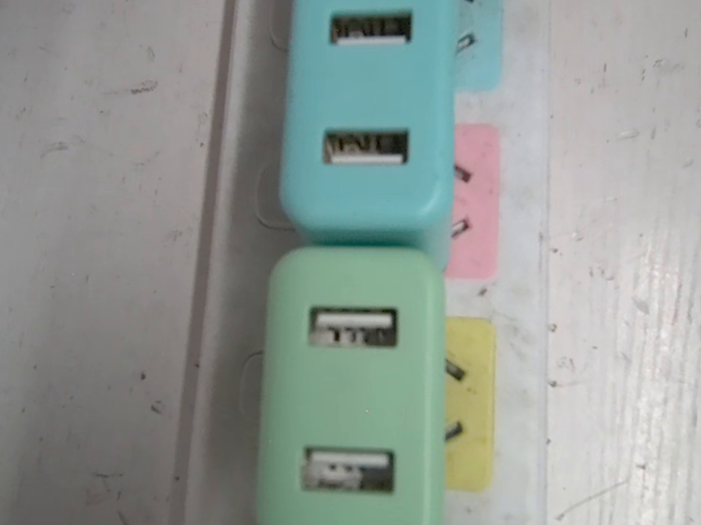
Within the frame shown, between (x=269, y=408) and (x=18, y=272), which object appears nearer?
(x=269, y=408)

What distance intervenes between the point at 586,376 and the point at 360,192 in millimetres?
94

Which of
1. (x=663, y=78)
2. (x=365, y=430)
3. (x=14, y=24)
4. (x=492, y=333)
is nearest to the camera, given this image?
(x=365, y=430)

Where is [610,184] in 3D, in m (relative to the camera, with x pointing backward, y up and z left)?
(-0.149, 0.020, -0.072)

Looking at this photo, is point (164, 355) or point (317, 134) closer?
point (317, 134)

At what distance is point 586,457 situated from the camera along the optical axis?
0.14 m

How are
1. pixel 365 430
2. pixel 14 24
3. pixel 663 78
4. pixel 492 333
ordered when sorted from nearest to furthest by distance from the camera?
1. pixel 365 430
2. pixel 492 333
3. pixel 663 78
4. pixel 14 24

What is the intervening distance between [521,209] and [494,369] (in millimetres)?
34

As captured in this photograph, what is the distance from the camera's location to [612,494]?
0.445ft

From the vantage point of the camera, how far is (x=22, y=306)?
0.543ft

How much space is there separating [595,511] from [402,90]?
113mm

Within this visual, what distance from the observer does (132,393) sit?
157mm

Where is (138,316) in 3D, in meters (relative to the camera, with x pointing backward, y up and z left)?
(-0.160, -0.015, 0.061)

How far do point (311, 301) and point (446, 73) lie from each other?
0.04 meters

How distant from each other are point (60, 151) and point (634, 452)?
0.597ft

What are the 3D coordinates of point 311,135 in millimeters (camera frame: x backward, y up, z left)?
(-82, 17, 6)

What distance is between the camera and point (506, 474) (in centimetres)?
11.2

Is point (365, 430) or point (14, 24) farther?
point (14, 24)

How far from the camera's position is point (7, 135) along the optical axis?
6.92 inches

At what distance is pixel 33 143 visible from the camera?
6.86 inches

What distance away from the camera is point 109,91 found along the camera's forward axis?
0.571 feet

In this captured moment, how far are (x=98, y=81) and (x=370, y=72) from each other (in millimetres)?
125

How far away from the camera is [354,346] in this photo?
76 mm
